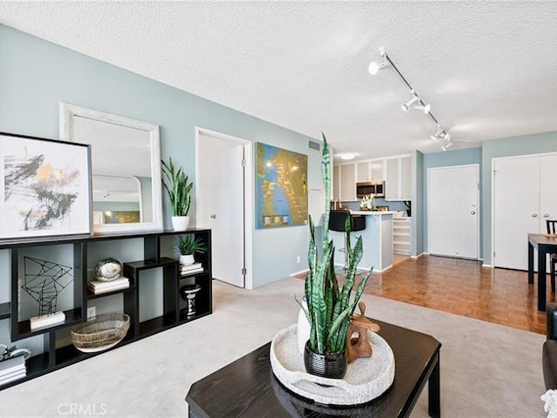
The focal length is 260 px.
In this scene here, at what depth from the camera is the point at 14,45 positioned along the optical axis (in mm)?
1845

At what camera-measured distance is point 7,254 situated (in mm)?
1812

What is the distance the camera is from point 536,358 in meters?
1.73

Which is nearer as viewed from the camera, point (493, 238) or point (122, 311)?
point (122, 311)

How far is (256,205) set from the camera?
3499 mm

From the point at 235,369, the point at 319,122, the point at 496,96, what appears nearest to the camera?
the point at 235,369

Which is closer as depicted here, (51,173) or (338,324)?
(338,324)

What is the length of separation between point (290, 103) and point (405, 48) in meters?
1.37

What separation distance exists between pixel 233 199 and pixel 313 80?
1.87m

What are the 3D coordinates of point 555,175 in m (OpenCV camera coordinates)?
(4.42, -0.54, 3.87)

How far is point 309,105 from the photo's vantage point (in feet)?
10.0

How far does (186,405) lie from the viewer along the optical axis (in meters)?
1.46

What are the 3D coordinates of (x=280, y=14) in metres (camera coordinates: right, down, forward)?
(0.02, -1.23, 1.62)

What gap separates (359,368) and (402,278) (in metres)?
3.26

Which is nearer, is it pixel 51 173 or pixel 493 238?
pixel 51 173

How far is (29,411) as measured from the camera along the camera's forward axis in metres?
1.43

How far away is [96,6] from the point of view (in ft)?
5.32

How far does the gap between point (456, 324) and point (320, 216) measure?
2.65 m

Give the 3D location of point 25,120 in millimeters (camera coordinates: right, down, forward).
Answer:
(-1777, -625, 1879)

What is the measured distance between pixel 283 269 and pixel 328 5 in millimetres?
3251

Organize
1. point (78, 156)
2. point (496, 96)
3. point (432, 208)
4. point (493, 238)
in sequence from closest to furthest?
1. point (78, 156)
2. point (496, 96)
3. point (493, 238)
4. point (432, 208)

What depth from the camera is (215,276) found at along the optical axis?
159 inches

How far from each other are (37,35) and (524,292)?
215 inches
